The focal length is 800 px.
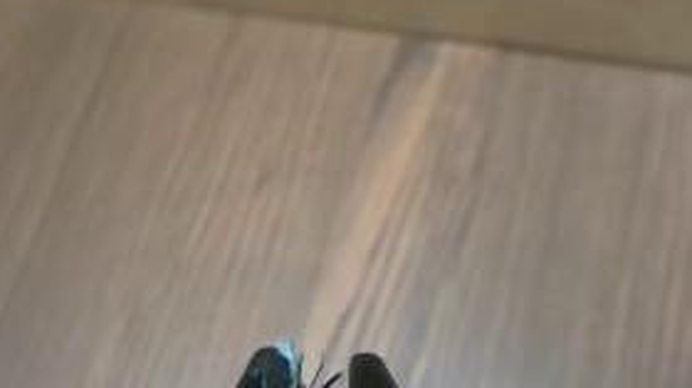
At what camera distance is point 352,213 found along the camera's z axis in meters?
0.500

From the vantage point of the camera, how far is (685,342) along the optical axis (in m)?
0.435

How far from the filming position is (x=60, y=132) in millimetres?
570

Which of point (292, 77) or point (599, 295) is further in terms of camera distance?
point (292, 77)

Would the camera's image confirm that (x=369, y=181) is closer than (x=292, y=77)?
Yes

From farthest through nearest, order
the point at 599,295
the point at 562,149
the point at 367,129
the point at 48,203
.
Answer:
the point at 48,203 > the point at 367,129 > the point at 562,149 > the point at 599,295

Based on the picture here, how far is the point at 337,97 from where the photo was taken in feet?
1.740

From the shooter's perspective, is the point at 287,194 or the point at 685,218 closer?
the point at 685,218

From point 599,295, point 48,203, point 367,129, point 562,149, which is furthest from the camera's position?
point 48,203

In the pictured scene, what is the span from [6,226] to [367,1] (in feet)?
0.951

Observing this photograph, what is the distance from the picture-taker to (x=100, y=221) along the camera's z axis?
1.762 ft

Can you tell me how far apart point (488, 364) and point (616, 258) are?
0.305 ft

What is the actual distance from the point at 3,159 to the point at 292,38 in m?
0.226

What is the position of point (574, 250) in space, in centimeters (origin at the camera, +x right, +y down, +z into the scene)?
(13.0, 3.1, 46.3)

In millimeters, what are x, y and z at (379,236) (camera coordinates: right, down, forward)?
(20, 24, 491)

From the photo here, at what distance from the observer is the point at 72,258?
0.532 metres

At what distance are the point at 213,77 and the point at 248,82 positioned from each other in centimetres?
2.7

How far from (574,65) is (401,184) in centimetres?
13.3

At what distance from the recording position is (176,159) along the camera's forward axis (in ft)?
1.774

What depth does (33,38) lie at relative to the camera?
23.87 inches

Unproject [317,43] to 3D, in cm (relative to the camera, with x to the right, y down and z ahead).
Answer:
(-2.0, -10.5, 54.7)

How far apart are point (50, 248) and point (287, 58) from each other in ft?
0.667

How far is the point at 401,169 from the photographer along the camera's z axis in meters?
0.503
